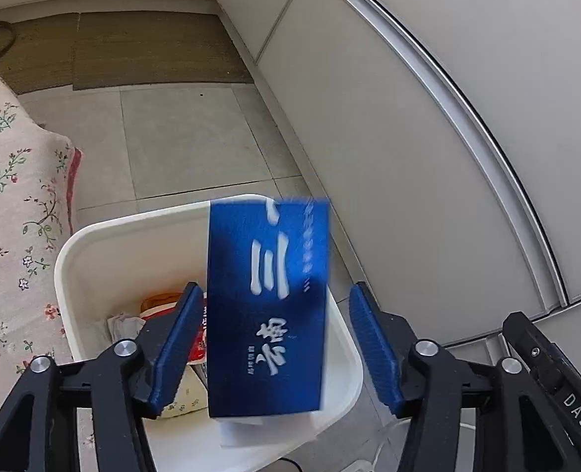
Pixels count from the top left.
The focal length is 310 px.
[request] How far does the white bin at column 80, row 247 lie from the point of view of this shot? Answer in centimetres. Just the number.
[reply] 19.6
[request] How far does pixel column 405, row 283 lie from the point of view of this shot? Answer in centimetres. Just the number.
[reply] 47.7
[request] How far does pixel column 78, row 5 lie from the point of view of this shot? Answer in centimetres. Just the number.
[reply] 54.0
